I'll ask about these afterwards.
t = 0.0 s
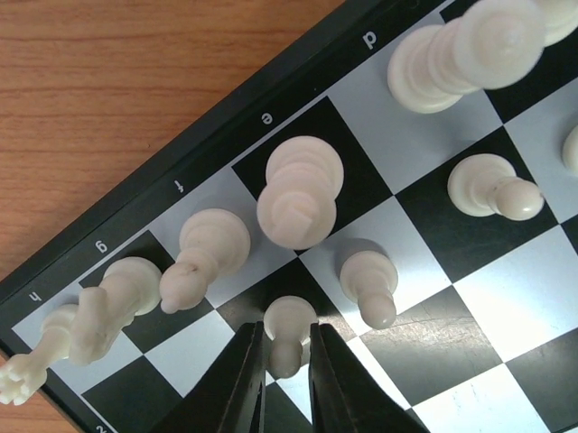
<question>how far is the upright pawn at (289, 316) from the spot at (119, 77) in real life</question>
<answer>8.9 centimetres</answer>
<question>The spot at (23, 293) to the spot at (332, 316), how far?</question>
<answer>10.0 centimetres</answer>
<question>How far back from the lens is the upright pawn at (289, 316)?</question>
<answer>9.9 centimetres</answer>
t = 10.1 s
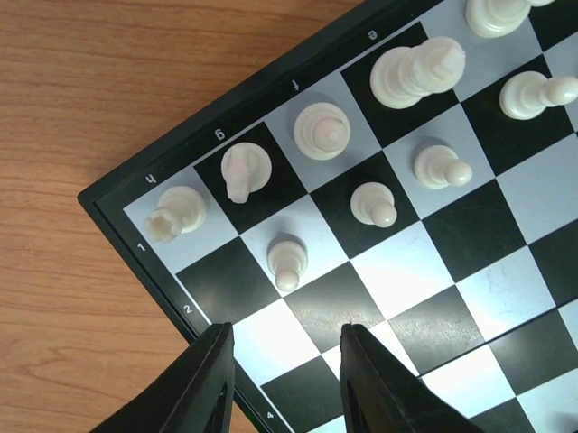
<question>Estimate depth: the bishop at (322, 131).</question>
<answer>9.7 centimetres</answer>
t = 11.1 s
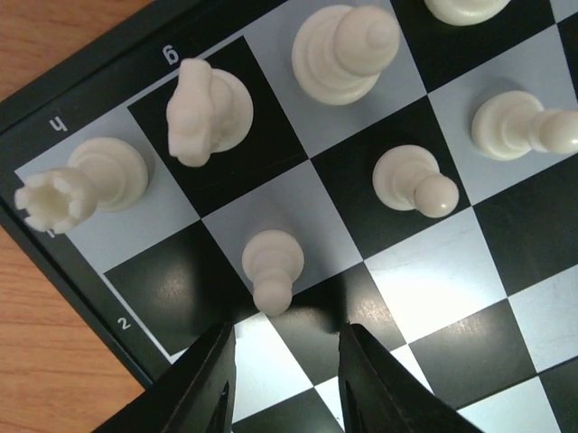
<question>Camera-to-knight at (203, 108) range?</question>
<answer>5.5 centimetres</answer>
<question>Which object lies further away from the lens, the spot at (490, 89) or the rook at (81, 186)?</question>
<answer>the spot at (490, 89)</answer>
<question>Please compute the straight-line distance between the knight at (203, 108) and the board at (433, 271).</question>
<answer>7.5 centimetres</answer>
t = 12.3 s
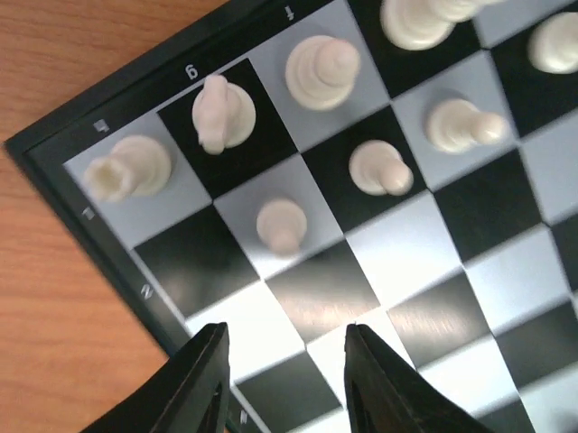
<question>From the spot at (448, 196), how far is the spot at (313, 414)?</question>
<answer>9.7 centimetres</answer>
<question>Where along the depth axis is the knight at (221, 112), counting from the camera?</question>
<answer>7.7 centimetres</answer>
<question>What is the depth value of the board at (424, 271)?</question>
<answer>12.2 centimetres</answer>
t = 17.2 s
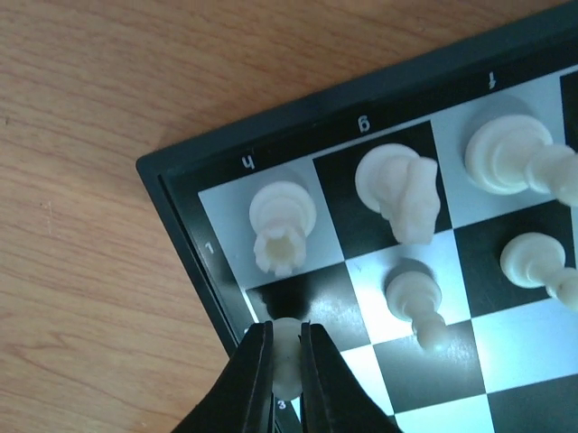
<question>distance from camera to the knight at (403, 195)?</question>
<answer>7.0 centimetres</answer>
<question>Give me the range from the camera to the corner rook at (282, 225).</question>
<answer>7.2 centimetres</answer>
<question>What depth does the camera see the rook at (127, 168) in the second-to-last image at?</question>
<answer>8.2 centimetres</answer>
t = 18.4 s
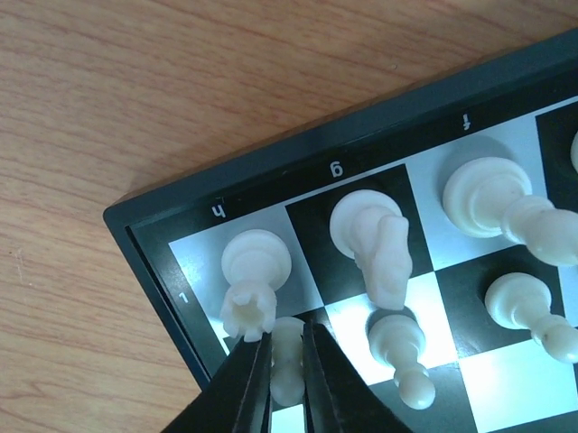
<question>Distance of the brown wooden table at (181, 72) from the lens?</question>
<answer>9.6 centimetres</answer>
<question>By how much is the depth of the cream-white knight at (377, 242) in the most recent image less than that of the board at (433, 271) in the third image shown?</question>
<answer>2.9 centimetres</answer>
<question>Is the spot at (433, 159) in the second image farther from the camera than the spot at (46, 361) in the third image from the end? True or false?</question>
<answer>false</answer>
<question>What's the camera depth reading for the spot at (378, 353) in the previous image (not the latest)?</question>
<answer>11.4 centimetres</answer>
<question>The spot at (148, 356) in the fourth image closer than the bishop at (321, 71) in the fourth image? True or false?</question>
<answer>false</answer>
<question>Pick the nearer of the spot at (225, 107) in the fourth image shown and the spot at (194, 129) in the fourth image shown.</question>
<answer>the spot at (225, 107) in the fourth image shown</answer>
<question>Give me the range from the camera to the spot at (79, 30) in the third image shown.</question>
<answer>9.1 centimetres</answer>
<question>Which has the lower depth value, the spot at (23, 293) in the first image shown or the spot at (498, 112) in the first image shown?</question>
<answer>the spot at (498, 112) in the first image shown</answer>
